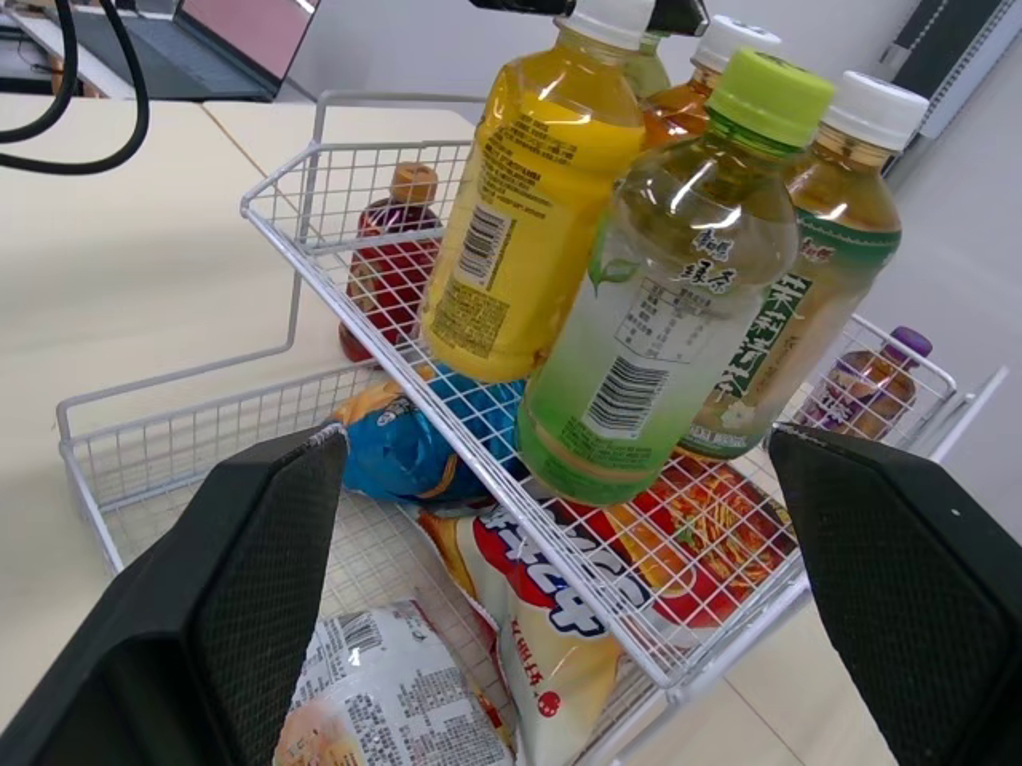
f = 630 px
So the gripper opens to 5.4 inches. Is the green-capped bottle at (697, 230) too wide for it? no
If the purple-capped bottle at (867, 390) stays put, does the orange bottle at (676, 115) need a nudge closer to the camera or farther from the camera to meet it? farther
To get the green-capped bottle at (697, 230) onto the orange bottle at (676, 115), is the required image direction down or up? up
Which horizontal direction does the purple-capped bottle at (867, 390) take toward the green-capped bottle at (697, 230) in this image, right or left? left
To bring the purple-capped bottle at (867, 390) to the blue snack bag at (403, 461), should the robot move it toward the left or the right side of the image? left
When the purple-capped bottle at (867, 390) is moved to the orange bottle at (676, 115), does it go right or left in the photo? left
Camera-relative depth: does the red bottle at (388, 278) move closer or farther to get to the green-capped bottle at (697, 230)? closer
